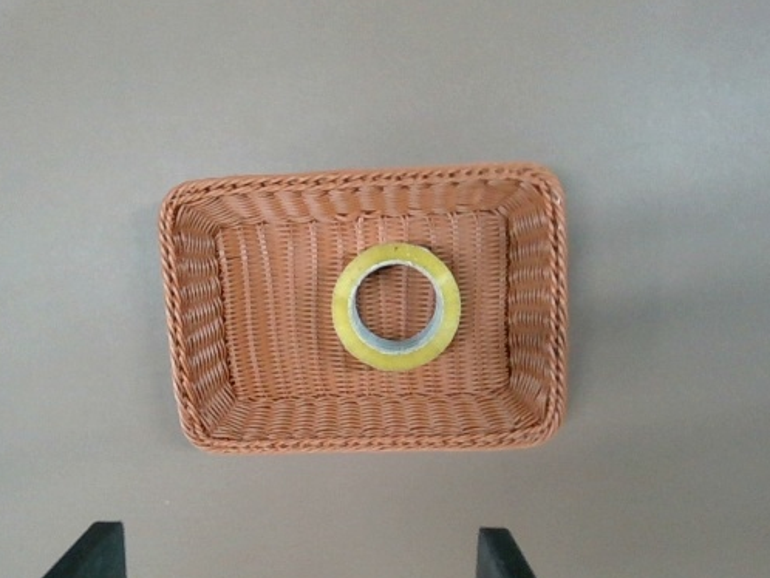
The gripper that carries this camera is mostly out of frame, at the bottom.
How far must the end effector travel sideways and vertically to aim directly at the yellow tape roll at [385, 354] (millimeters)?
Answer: 50 mm to the right, then 11 mm up
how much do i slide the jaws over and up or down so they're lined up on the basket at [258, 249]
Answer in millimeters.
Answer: 68 mm to the left, then 107 mm up
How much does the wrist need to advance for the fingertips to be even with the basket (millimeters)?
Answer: About 420 mm
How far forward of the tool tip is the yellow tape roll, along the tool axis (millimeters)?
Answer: About 376 mm
